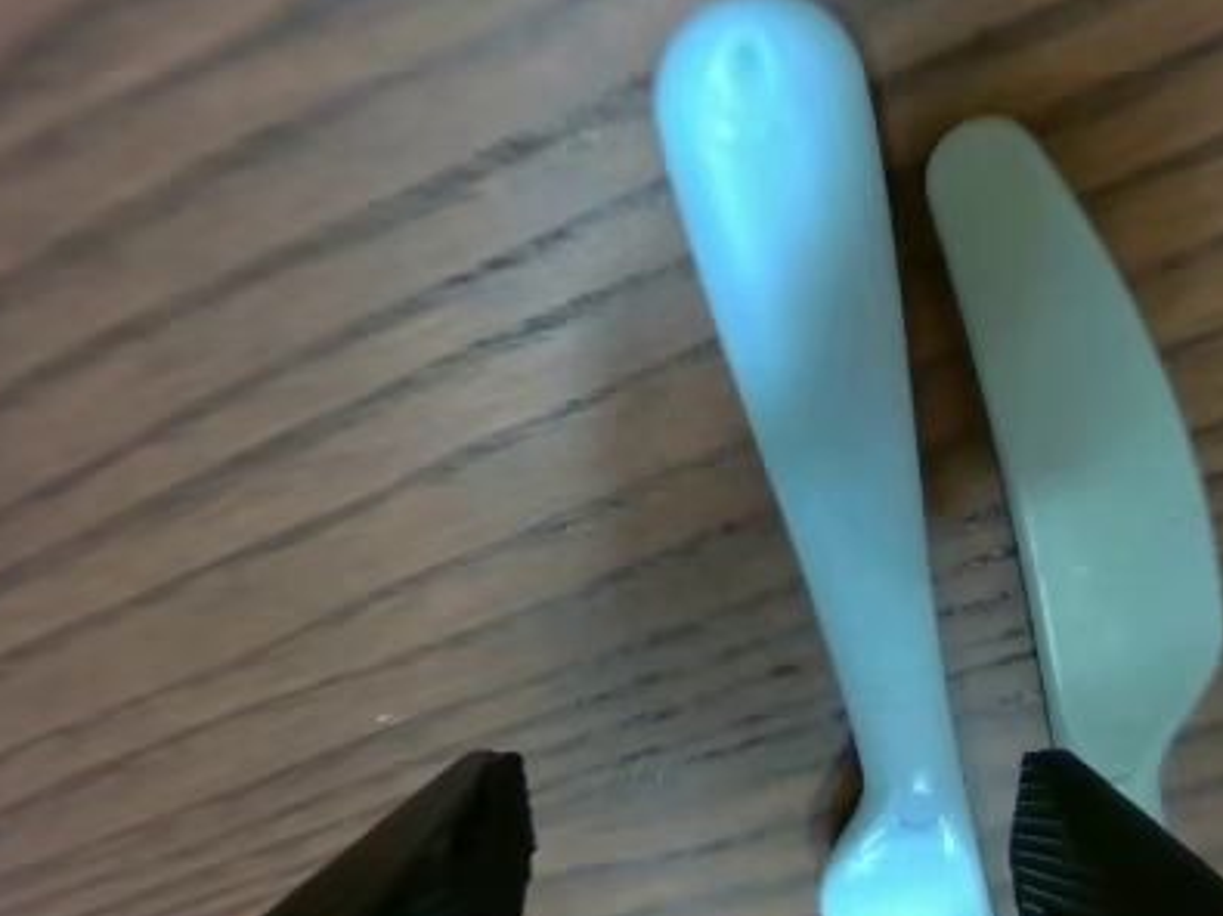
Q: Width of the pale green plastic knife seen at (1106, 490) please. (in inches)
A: 0.8in
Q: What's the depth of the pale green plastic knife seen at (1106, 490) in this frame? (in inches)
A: 4.5in
